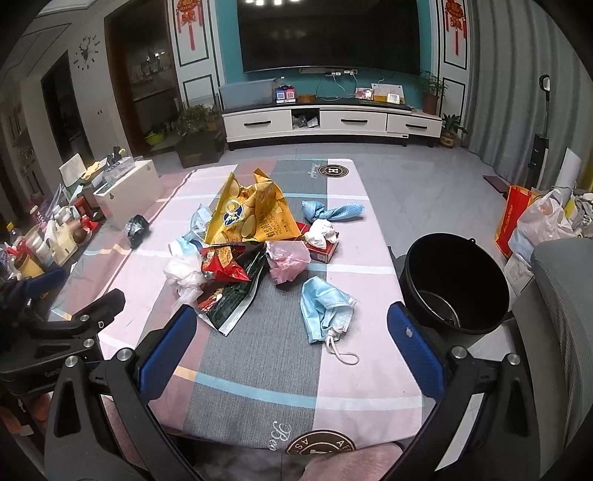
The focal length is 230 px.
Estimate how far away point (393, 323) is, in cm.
10.0
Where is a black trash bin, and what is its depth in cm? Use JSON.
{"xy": [454, 288], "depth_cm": 42.8}
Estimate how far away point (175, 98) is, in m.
2.914
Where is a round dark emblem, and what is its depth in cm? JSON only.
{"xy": [330, 171], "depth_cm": 60.7}
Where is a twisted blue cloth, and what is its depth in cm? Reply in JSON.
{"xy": [314, 209], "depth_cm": 42.1}
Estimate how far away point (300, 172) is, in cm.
60.7
